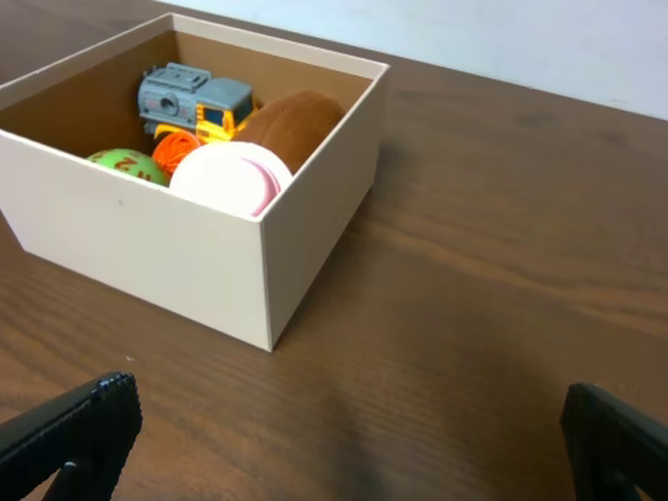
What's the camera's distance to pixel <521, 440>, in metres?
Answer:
I'd estimate 0.237 m.
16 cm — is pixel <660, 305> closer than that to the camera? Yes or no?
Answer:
no
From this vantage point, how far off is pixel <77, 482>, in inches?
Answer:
Its depth is about 3.1 in.
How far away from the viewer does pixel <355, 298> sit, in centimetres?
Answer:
About 29.9 cm from the camera.
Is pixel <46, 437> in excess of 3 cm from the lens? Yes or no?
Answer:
yes
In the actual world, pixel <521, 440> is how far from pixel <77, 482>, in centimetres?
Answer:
Somewhere around 22.2 cm.
